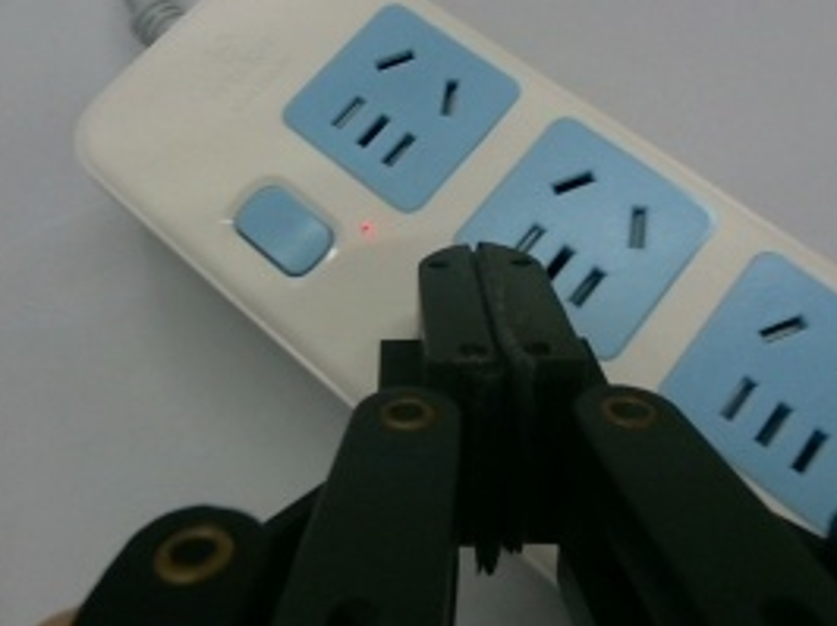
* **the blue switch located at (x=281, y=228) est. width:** 0.011 m
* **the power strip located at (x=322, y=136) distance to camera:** 0.128 m
